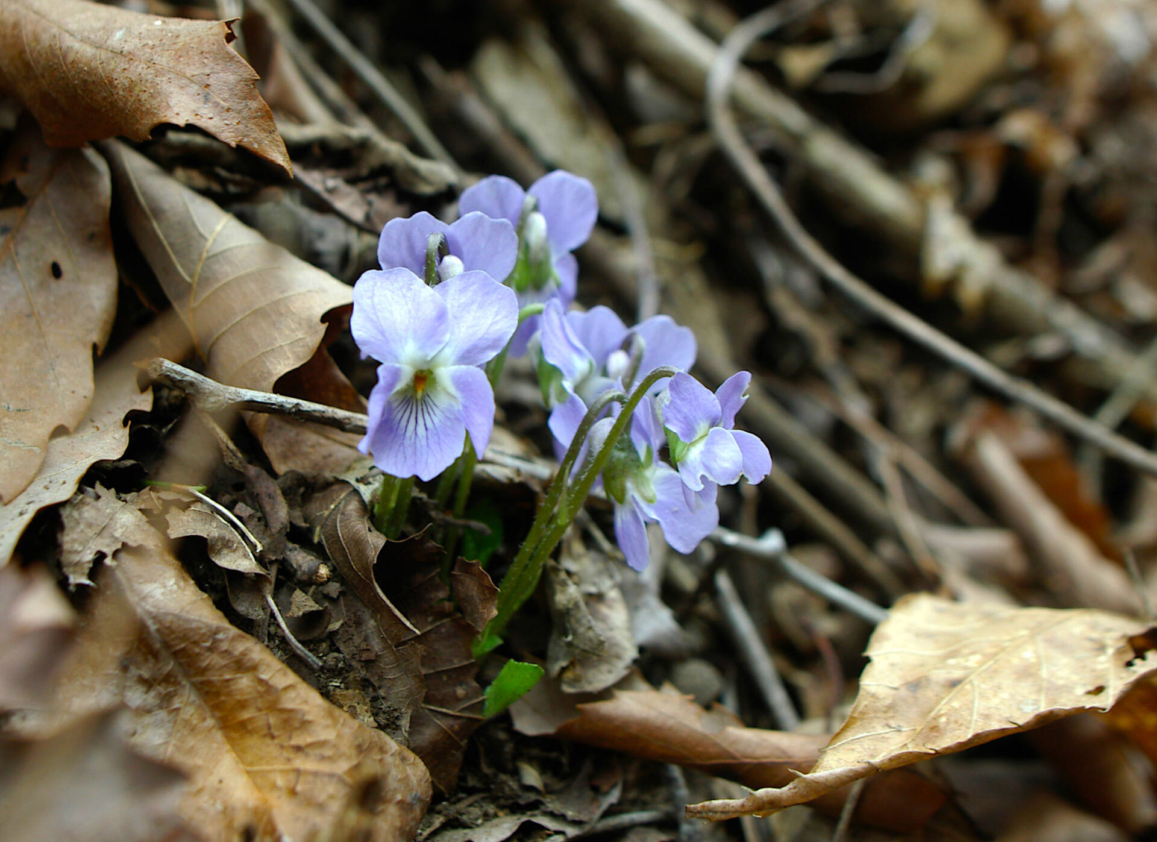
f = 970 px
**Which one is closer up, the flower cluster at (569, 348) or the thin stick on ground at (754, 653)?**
The flower cluster is closer to the camera.

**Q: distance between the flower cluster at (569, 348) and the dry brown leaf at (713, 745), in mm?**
Around 55 millimeters.

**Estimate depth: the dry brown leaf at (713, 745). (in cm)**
Depth: 12.5 centimeters.

